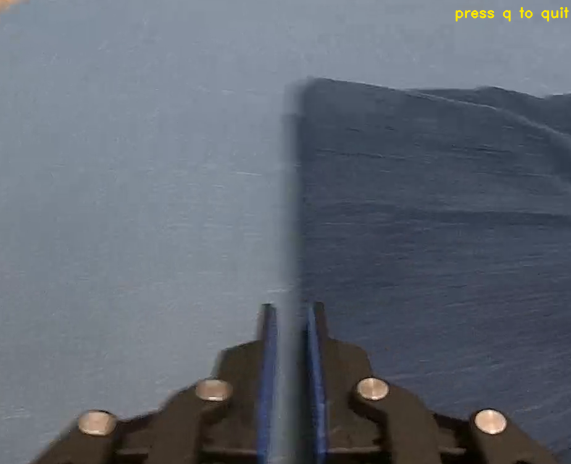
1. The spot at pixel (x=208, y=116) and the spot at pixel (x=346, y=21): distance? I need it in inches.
Going straight from the spot at pixel (x=208, y=116) to the spot at pixel (x=346, y=21) covers 7.3in.
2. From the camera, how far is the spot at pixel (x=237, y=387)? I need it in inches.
Judging by eye, the spot at pixel (x=237, y=387) is 3.5in from the camera.
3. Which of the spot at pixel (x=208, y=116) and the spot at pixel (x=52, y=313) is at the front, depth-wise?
Weighing the spot at pixel (x=208, y=116) against the spot at pixel (x=52, y=313) for camera distance, the nearer is the spot at pixel (x=52, y=313).
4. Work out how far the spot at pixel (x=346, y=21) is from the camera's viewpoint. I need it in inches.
Looking through the camera, the spot at pixel (x=346, y=21) is about 12.4in away.
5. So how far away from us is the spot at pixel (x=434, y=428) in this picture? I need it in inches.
Judging by eye, the spot at pixel (x=434, y=428) is 2.7in from the camera.
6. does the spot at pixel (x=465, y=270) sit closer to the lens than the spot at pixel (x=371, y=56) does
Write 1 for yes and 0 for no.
1
